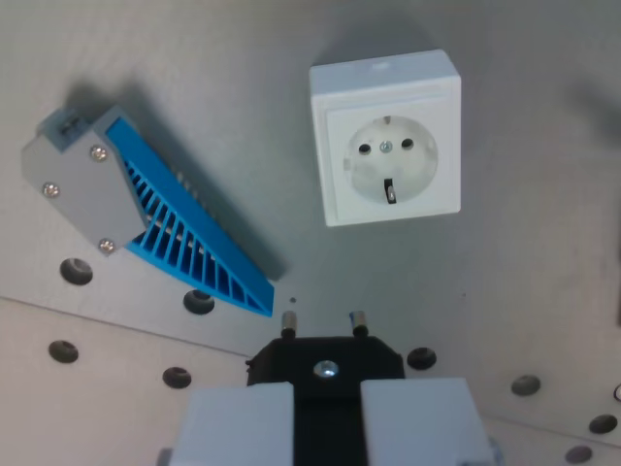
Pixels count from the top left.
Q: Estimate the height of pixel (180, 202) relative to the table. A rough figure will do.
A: 1 inch.
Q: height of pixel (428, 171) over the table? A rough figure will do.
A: 2 inches.
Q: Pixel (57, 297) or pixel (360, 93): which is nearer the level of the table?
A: Pixel (57, 297).
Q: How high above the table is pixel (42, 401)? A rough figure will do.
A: 0 inches.
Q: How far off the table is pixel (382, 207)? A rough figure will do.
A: 2 inches.
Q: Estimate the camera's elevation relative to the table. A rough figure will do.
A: 11 inches.
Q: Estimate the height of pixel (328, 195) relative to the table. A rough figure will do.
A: 2 inches.
